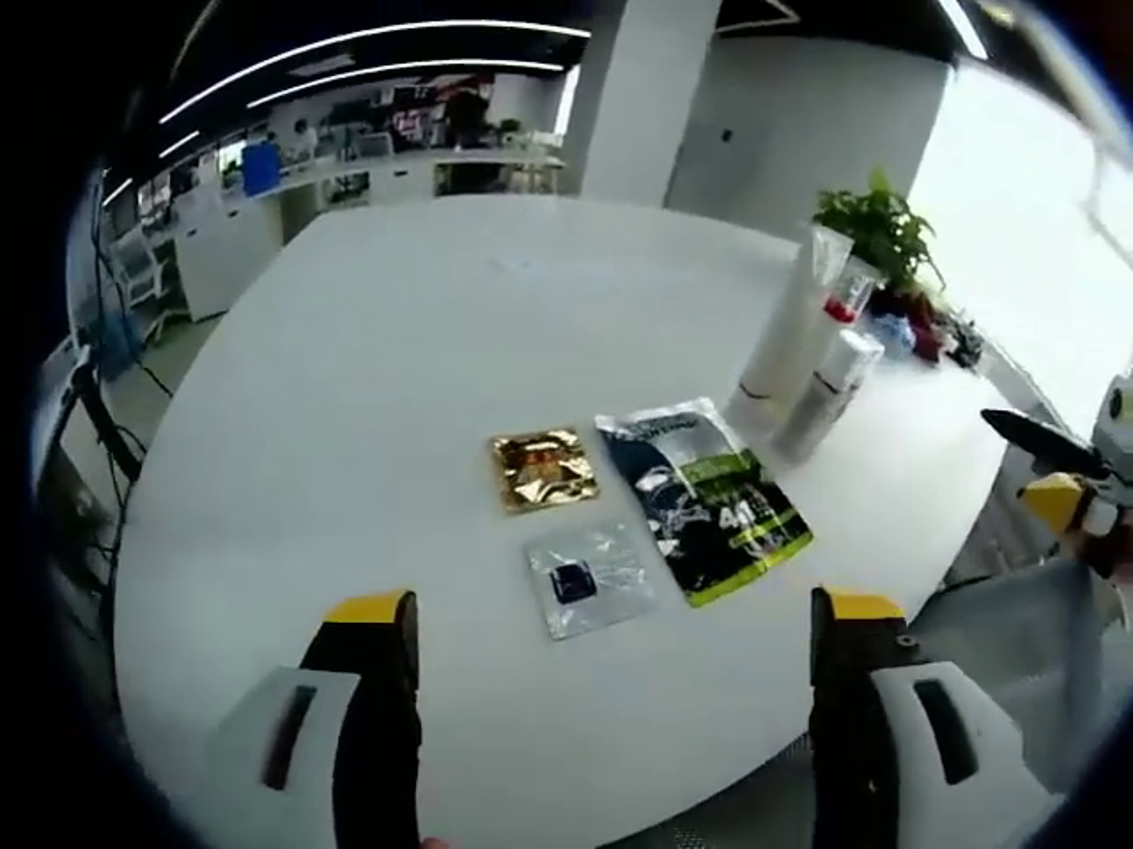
**Question:** Which direction, left or right from the camera's perspective, does the plant travel if someone pushes it directly toward the dark green pouch?
**Answer:** left

**Question:** Suppose a camera move to centre the plant is too small. Which side of centre will the plant still be on, left or right?
**Answer:** right

**Question:** The gold sachet located at x=542, y=467 is bigger than the dark green pouch in real life: false or true?
**Answer:** false

**Question:** Suppose the length of the gold sachet located at x=542, y=467 minus the length of the dark green pouch came out above zero. Must something have gone wrong?
**Answer:** yes

**Question:** In the OpenGL convention, where the camera looks down the negative z axis, which object has the more negative z value, the plant or the gold sachet located at x=542, y=467?
**Answer:** the plant

